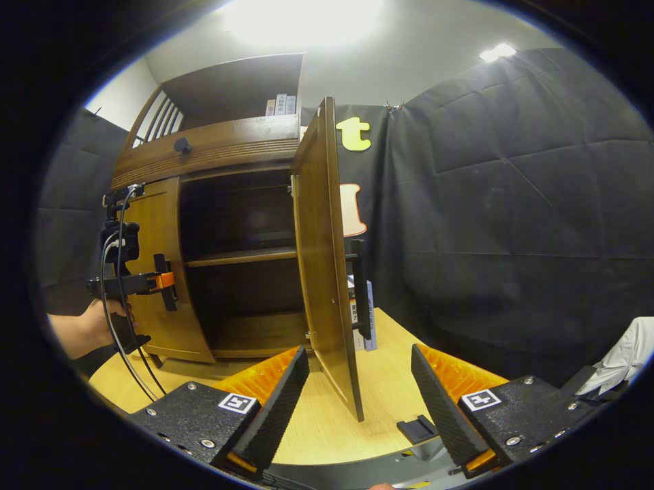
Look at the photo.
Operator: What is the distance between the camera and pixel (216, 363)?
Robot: 0.519 m
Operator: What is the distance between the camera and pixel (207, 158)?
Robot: 0.422 m
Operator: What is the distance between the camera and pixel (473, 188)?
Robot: 0.674 m
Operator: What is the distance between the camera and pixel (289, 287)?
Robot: 0.846 m
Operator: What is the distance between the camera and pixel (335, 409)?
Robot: 0.336 m
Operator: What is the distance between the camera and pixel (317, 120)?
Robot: 0.223 m
